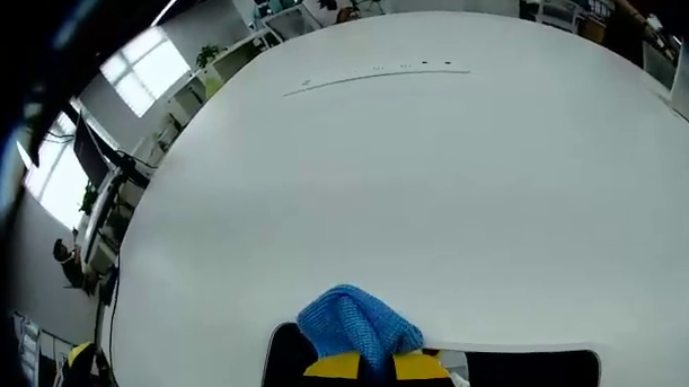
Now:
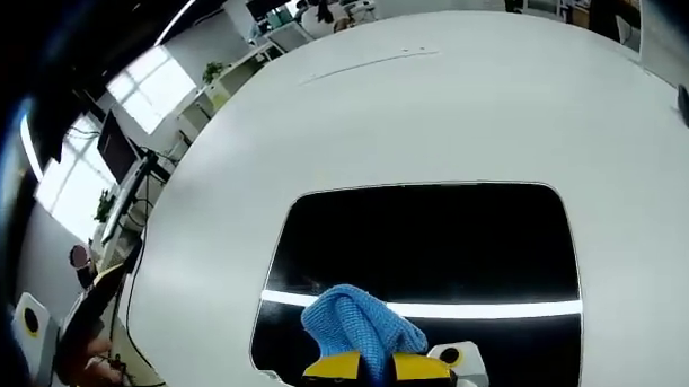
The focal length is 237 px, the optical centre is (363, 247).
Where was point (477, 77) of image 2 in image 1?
[526, 127]
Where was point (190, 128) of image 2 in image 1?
[180, 112]
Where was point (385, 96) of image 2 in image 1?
[403, 143]
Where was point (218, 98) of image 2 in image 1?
[210, 83]
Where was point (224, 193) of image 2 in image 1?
[192, 258]
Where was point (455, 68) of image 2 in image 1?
[496, 105]
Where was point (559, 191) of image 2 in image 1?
[599, 346]
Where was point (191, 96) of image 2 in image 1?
[184, 79]
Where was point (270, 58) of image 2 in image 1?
[267, 44]
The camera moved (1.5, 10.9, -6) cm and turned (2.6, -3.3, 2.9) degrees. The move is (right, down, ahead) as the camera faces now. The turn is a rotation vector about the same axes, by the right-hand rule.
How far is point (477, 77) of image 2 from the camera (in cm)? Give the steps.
Match in image 1: (526, 127)
Lens distortion: too large to triangulate
Depth by eye ≈ 23.4 cm
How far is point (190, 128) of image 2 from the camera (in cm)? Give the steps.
Match in image 1: (180, 112)
Lens distortion: too large to triangulate
Depth by eye ≈ 324.3 cm
